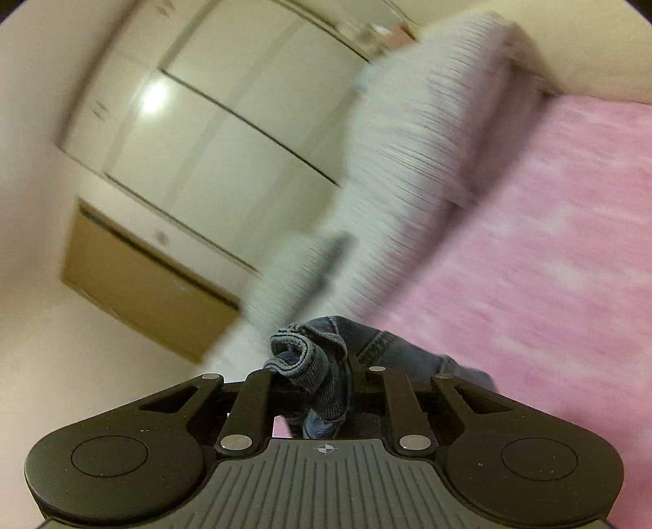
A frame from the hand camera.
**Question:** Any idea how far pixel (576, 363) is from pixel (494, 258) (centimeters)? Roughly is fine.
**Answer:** 26 centimeters or so.

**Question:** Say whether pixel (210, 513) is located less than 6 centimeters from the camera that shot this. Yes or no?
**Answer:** Yes.

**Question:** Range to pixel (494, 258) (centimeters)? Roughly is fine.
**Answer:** Maybe 49 centimeters.

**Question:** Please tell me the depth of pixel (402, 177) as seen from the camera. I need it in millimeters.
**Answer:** The camera is 596 millimeters from pixel (402, 177).

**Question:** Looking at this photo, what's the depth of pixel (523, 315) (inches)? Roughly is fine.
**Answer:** Maybe 16 inches.

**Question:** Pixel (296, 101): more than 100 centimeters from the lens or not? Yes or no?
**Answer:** Yes.

